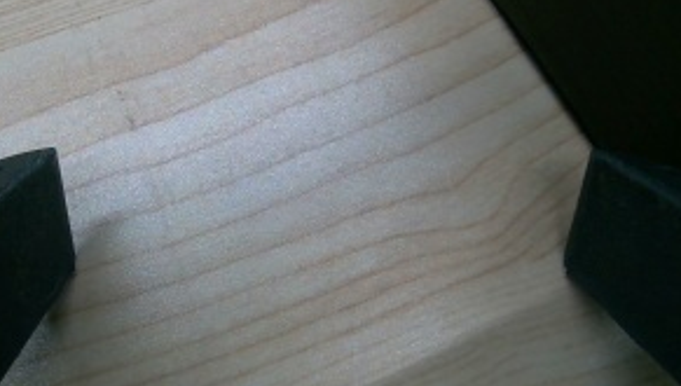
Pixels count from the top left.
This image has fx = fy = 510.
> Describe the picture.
A close view of a pale wooden surface with wavy grain lines, with dark gripper fingers at the left and right edges and a black area in the upper right corner.
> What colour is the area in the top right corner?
Black
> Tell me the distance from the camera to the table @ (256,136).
109 millimeters
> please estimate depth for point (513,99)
120 millimeters
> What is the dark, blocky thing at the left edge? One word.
Gripper
